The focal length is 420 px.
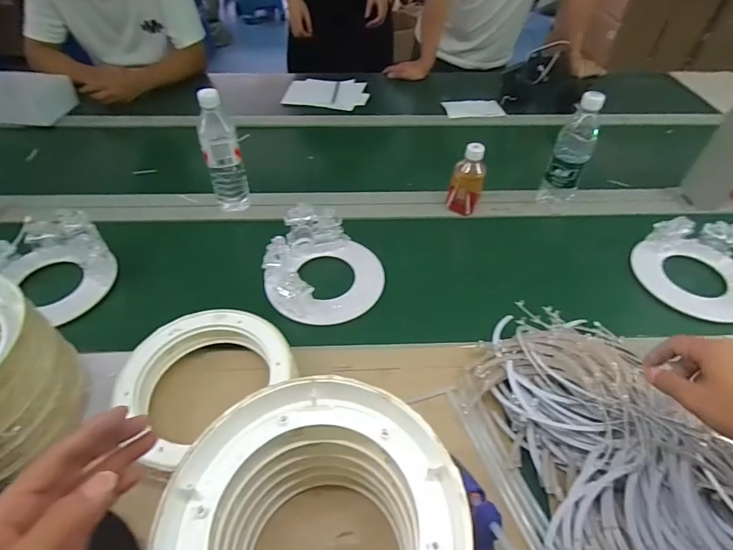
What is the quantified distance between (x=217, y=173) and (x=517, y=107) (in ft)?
2.958

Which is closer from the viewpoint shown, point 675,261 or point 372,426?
point 372,426

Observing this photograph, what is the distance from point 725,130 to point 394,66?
86.6 centimetres

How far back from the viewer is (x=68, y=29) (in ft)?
4.011

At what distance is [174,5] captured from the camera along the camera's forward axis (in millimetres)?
1221

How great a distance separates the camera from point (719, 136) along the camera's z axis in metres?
0.824

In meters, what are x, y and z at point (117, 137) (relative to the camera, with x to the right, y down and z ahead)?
(-0.734, -0.404, 1.230)

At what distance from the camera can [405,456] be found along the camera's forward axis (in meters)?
0.343

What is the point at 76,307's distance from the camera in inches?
24.93

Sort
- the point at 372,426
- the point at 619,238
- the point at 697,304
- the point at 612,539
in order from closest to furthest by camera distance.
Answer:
the point at 372,426 < the point at 612,539 < the point at 697,304 < the point at 619,238

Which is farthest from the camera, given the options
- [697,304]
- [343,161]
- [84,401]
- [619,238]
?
[343,161]

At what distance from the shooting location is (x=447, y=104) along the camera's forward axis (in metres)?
1.162

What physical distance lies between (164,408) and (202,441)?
0.260 metres

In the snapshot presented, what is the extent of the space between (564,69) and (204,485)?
4.802 ft

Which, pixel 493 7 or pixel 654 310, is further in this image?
pixel 493 7

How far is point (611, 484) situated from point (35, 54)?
1.659 metres

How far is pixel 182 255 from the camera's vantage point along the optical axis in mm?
783

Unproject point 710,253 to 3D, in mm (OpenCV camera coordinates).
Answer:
(602, -38, 730)

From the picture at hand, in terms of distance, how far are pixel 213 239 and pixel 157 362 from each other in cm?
33.9

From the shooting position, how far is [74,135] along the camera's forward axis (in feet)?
3.835

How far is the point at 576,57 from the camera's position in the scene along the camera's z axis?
50.11 inches

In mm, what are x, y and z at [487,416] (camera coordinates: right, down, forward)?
(156, 181, 535)

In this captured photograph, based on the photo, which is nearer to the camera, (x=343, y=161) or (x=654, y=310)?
(x=654, y=310)
